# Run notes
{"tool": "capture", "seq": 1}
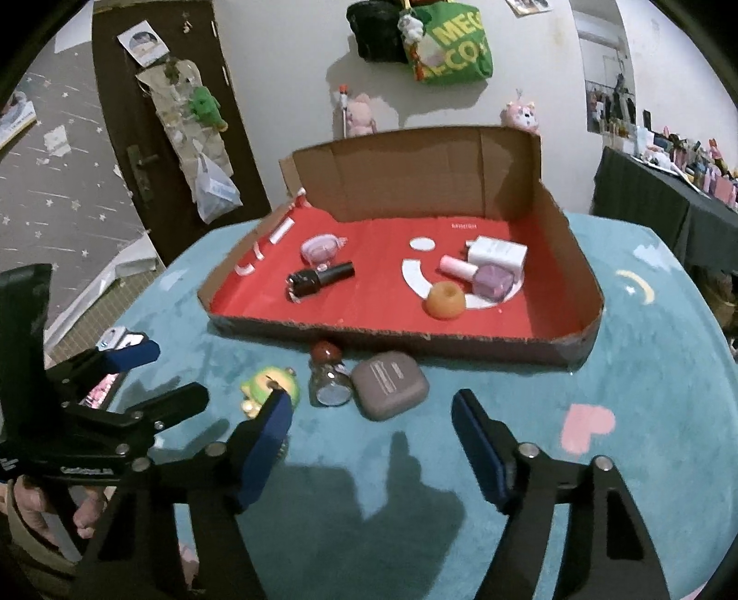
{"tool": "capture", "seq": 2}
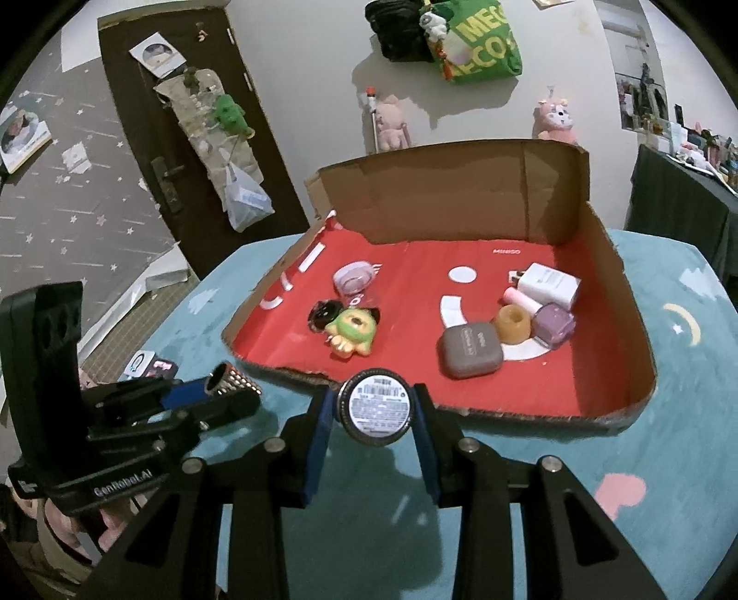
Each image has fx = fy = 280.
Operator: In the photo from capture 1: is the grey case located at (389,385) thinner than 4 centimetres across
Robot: No
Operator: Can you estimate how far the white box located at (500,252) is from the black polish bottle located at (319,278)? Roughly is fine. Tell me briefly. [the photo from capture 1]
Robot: approx 20 centimetres
